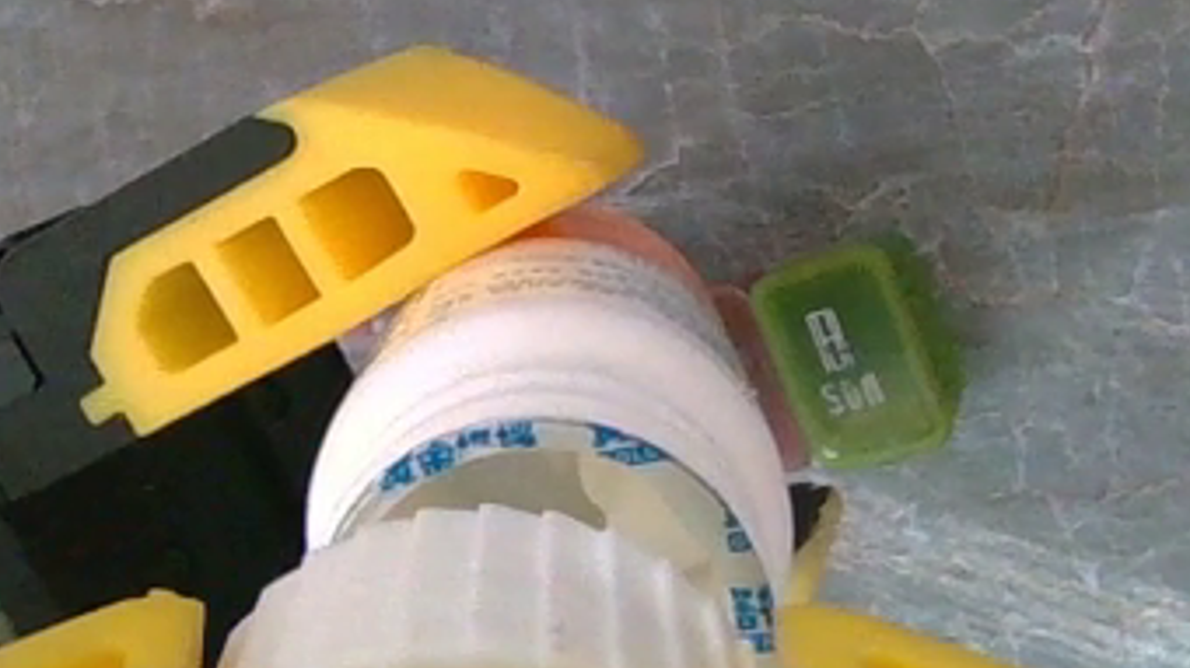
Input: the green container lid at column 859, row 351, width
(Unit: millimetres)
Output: Around 32 mm, I'd say.
